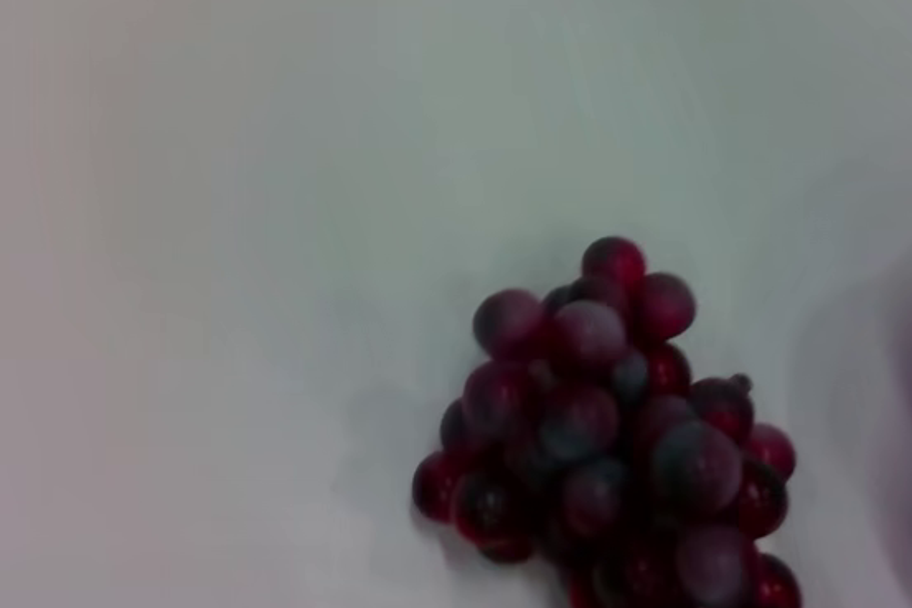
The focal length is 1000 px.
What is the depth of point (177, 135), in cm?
31.6
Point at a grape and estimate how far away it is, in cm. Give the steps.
Position in the image: (716, 557)
Opposite edges: (678, 570), (757, 570)
Size in the image = 757 - 678 = 79 px
Actual size ~ 1.6 cm
Distance = focal length * actual size / size in the image = 1000 * 1.6 / 79 = 20.3 cm
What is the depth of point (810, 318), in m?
0.311
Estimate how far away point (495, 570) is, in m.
0.261
